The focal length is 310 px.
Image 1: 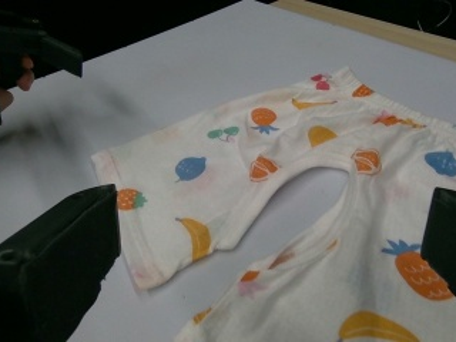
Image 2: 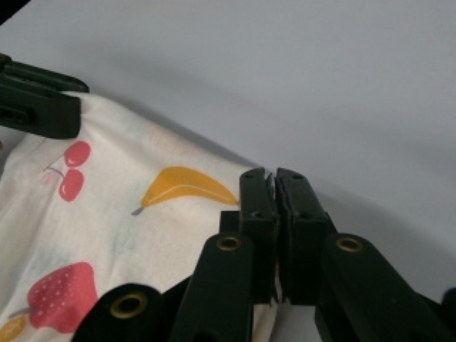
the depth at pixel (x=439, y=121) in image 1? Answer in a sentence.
The scene depth at pixel (x=439, y=121) in image 1 is 258 millimeters.
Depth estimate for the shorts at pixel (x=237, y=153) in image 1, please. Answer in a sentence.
From the lens, the shorts at pixel (x=237, y=153) in image 1 is about 277 millimeters away.
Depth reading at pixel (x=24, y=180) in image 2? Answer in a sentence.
The camera sees pixel (x=24, y=180) in image 2 at a depth of 150 millimeters.
